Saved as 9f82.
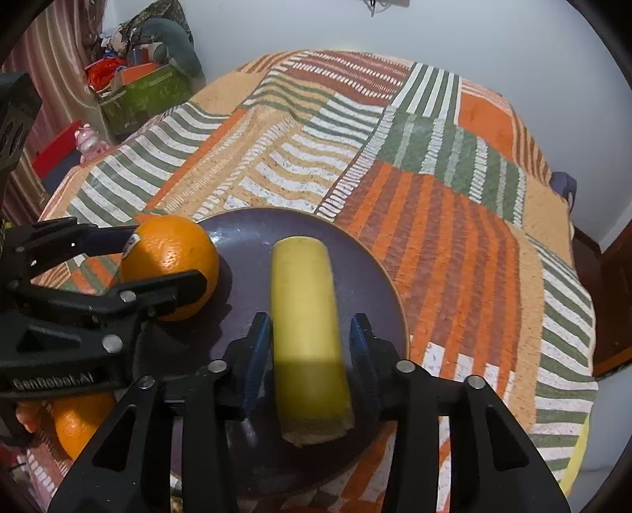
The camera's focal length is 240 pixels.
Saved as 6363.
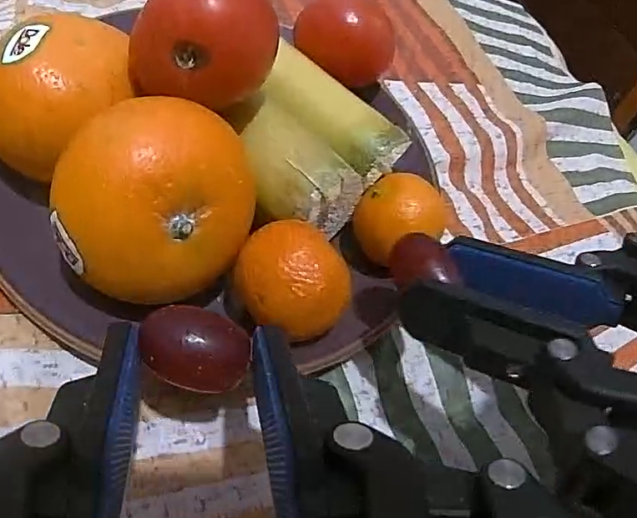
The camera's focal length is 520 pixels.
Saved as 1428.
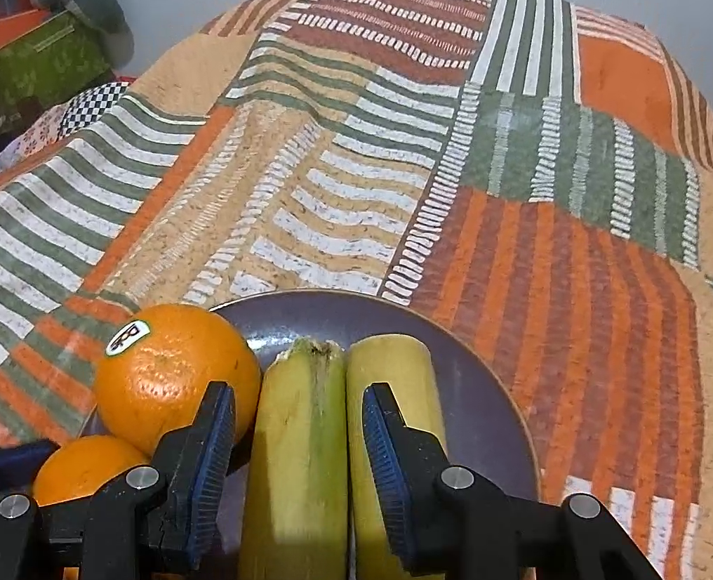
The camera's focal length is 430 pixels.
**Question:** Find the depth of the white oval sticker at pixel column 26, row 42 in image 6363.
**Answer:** About 13.6 cm.

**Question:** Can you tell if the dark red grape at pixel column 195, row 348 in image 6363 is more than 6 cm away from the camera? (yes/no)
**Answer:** Yes.

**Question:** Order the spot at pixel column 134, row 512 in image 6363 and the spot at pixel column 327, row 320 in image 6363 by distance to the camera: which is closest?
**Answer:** The spot at pixel column 134, row 512 in image 6363.

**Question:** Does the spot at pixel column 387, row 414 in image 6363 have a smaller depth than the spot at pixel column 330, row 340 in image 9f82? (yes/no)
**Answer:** No.

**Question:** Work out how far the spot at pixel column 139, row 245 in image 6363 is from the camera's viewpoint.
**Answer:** About 12.8 cm.

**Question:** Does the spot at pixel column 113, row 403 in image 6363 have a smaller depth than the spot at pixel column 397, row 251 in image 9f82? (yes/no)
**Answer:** Yes.

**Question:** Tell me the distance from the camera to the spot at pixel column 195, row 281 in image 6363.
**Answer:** About 14.5 cm.

